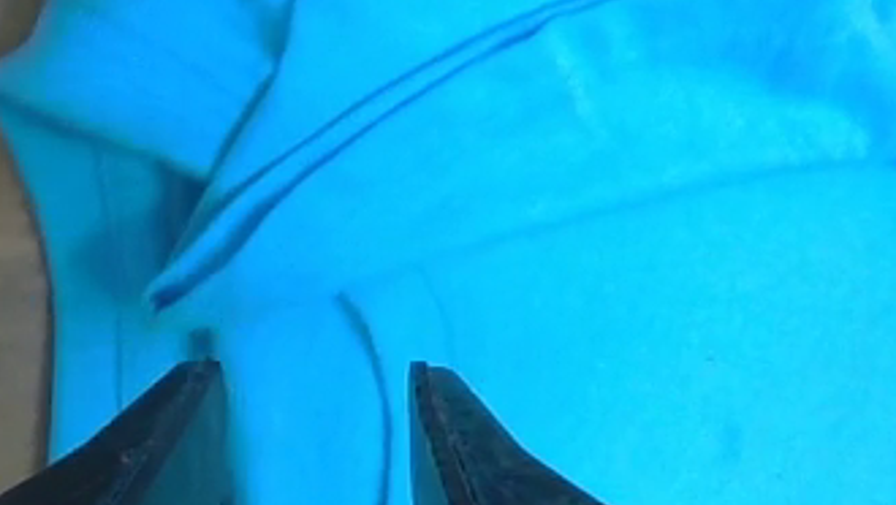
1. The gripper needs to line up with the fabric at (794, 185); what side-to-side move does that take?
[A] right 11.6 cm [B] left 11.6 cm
A
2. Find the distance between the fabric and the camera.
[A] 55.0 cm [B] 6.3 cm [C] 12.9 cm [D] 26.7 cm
D
